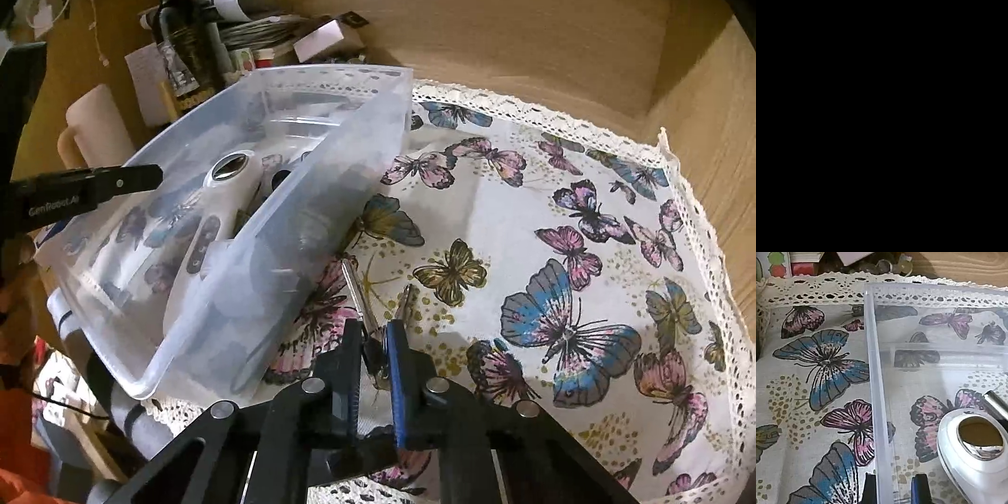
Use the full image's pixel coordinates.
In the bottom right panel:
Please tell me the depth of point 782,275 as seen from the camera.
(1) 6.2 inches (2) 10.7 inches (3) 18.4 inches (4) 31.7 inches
(2)
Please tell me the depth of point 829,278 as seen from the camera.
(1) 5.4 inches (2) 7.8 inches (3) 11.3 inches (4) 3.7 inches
(3)
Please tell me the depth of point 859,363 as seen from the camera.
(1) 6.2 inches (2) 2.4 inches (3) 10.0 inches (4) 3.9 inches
(3)
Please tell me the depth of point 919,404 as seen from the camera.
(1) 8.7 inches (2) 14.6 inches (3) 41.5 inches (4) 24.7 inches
(1)
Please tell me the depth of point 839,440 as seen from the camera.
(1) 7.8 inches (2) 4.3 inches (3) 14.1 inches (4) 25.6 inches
(1)
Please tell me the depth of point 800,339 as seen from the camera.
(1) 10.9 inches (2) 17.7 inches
(1)
